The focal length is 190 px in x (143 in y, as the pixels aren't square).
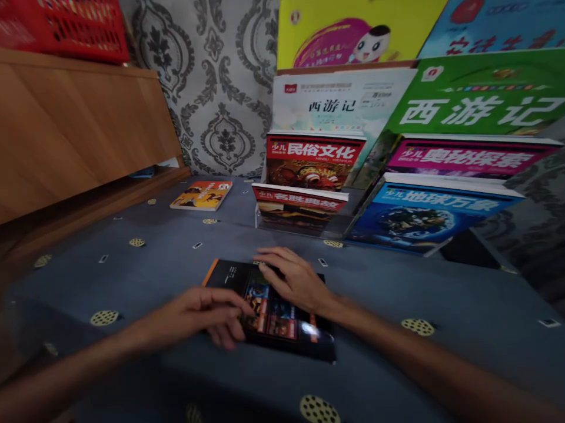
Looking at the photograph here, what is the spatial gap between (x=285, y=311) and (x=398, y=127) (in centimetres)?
39.9

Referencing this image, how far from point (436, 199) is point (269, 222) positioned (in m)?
0.295

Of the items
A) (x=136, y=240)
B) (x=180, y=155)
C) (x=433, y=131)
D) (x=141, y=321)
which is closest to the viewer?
(x=141, y=321)

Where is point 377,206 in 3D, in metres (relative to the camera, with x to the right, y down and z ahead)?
(0.154, -0.012, 0.355)

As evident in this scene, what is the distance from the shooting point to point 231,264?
0.350m

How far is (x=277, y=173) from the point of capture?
1.196 ft

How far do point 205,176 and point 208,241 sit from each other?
482 mm

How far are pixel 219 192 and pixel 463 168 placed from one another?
1.737 feet

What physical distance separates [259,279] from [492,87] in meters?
0.449

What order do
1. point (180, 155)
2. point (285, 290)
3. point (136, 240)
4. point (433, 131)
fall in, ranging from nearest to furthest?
1. point (285, 290)
2. point (433, 131)
3. point (136, 240)
4. point (180, 155)

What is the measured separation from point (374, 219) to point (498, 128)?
0.213 meters

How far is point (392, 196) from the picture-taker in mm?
330

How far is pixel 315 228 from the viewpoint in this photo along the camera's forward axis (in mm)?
447

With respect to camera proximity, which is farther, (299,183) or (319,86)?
(299,183)

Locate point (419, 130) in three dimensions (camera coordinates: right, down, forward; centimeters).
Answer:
(19.2, -15.6, 31.5)

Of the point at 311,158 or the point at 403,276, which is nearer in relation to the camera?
the point at 311,158

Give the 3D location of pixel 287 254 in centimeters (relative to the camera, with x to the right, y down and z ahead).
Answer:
(0.5, 9.0, 29.8)

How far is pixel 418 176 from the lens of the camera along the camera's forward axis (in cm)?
32.8

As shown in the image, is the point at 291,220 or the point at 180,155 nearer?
the point at 291,220

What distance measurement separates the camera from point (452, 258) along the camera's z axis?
44.6cm

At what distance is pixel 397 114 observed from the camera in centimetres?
29.5

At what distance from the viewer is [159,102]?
53.5 centimetres

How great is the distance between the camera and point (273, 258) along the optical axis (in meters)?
0.293
